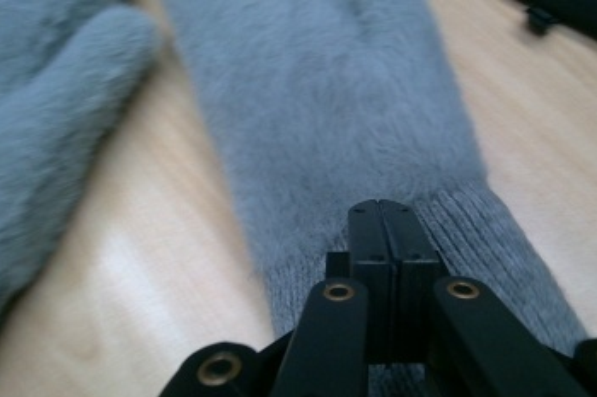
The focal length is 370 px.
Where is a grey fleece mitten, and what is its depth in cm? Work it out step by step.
Pixel: (336, 120)
Endpoints: (242, 220), (474, 139)
Span in pixels = sqrt((474 - 242)**2 + (220 - 139)**2) = 246 px
True span ~ 8.2 cm
Distance from the camera = focal length * true span / span in pixels = 370 * 8.2 / 246 = 12.3 cm
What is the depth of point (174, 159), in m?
0.146
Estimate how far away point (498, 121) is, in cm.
15.5
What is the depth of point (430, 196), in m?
0.113
